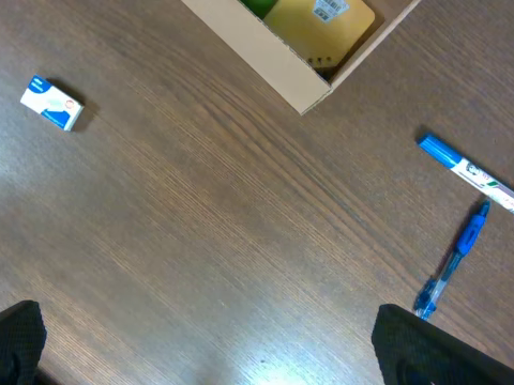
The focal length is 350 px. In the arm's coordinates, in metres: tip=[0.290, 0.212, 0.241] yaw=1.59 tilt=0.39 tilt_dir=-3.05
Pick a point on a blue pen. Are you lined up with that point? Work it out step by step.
Blue pen: at (431, 293)
Where the gripper would land: (219, 216)
Error right in the picture ≈ 0.207 m
Error up in the picture ≈ -0.074 m
Picture right, in the arm's axes = (cos(yaw), sin(yaw)) = (cos(1.59), sin(1.59)) = (-0.019, 1.000)
Picture up, in the arm's axes = (-sin(yaw), cos(yaw)) = (-1.000, -0.019)
Move = error right × picture right + error up × picture up = 0.207 × (-0.019, 1.000) + (-0.074) × (-1.000, -0.019) = (0.070, 0.208) m
Goal = tip + move = (0.290, 0.212) + (0.070, 0.208) = (0.360, 0.420) m
Distance to move = √(0.070² + 0.208²) = 0.219 m
Lined up (within 0.02 m)? 0.219 ≥ 0.02, so no
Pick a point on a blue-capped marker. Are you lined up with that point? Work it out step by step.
Blue-capped marker: at (442, 153)
Where the gripper would land: (219, 216)
Error right in the picture ≈ 0.207 m
Error up in the picture ≈ 0.062 m
Picture right, in the arm's axes = (cos(yaw), sin(yaw)) = (cos(1.59), sin(1.59)) = (-0.019, 1.000)
Picture up, in the arm's axes = (-sin(yaw), cos(yaw)) = (-1.000, -0.019)
Move = error right × picture right + error up × picture up = 0.207 × (-0.019, 1.000) + 0.062 × (-1.000, -0.019) = (-0.066, 0.206) m
Goal = tip + move = (0.290, 0.212) + (-0.066, 0.206) = (0.224, 0.418) m
Distance to move = √((-0.066)² + 0.206²) = 0.216 m
Lined up (within 0.02 m)? 0.216 ≥ 0.02, so no
